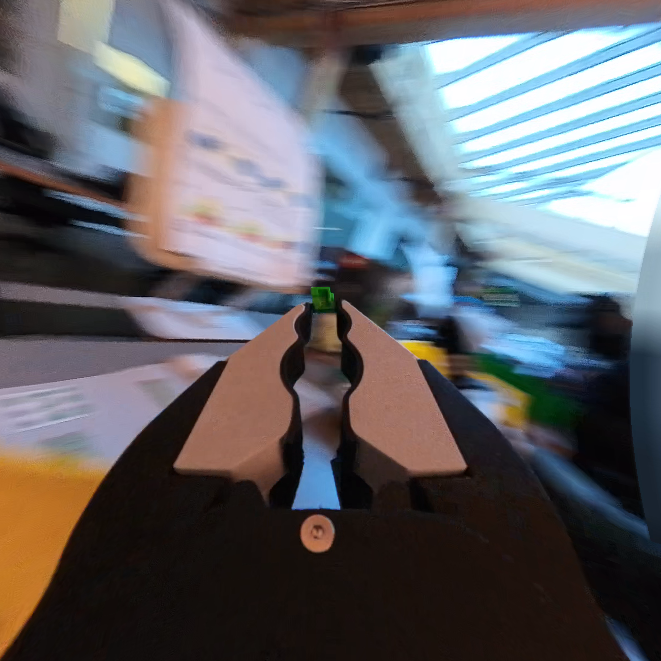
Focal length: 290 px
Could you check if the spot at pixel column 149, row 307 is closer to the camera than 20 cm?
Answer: no
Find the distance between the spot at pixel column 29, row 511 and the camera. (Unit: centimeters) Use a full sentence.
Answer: The z-distance from the camera to the spot at pixel column 29, row 511 is 13.2 cm.
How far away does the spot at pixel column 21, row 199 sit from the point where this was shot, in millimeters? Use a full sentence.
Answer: The spot at pixel column 21, row 199 is at a depth of 1147 mm.
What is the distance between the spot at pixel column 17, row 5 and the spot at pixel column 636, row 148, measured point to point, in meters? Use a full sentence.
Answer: Measured in 3D, the distance from the spot at pixel column 17, row 5 to the spot at pixel column 636, row 148 is 7.185 m.
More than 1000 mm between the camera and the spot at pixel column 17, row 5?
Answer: yes
